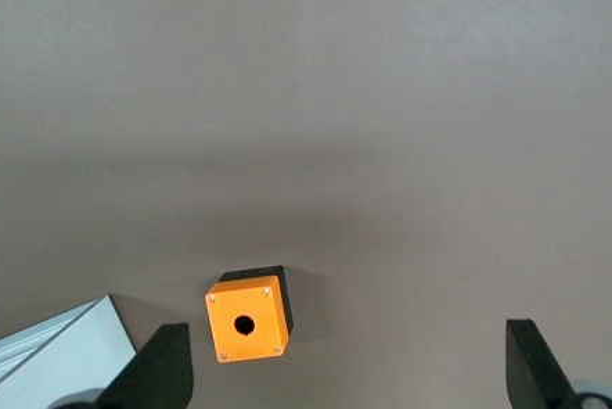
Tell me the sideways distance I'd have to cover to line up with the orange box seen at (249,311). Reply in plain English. About 5 inches left, I think.
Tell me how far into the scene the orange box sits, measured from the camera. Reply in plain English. 22 inches or so.
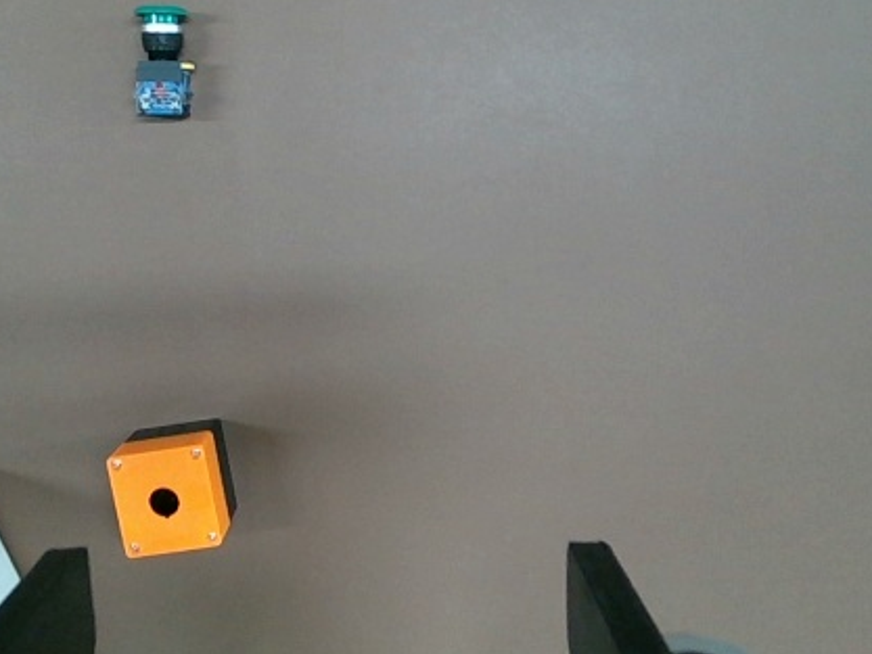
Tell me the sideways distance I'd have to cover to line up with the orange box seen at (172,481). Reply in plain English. About 5 inches left, I think.
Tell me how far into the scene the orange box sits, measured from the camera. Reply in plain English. 23 inches or so.
